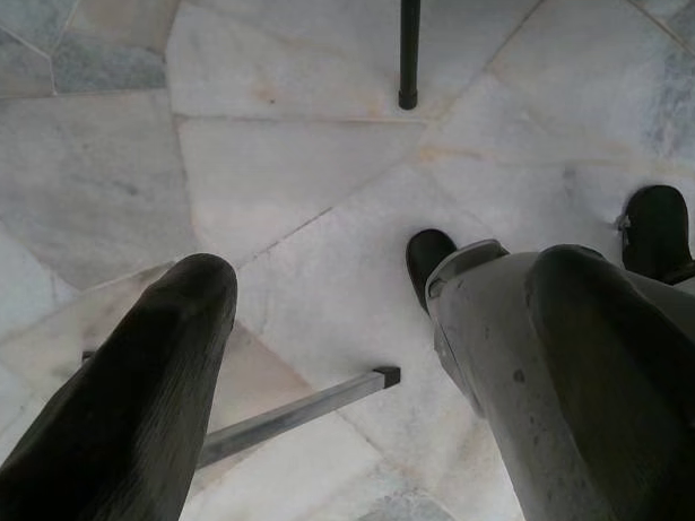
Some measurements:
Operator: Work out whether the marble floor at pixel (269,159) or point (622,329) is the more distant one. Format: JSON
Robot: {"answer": "marble floor at pixel (269,159)"}
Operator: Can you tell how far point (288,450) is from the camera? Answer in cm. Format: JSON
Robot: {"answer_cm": 61.8}
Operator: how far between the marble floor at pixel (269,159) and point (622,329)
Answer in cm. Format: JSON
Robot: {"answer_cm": 56.3}
